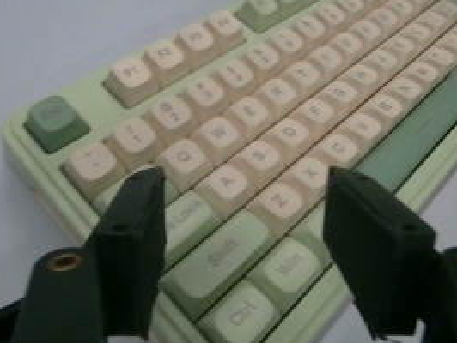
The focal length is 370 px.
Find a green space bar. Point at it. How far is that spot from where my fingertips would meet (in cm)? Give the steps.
Where the fingertips would meet: at (238, 200), depth ~ 11.4 cm
Green space bar: at (394, 158), depth ~ 15.7 cm
Ahead = object depth - fingertip depth = 15.7 - 11.4 = 4.3 cm
Right of the fingertips ~ 7.0 cm
Down from the fingertips ~ -1.5 cm
Straight-line distance = sqrt(ahead**2 + right**2 + down**2) = sqrt(4.3**2 + 7.0**2 + (-1.5)**2) = 8.4 cm
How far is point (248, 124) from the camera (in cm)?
15.9
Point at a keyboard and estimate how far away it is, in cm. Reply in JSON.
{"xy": [356, 71], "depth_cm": 18.4}
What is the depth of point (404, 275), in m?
0.069
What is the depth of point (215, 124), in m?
0.156
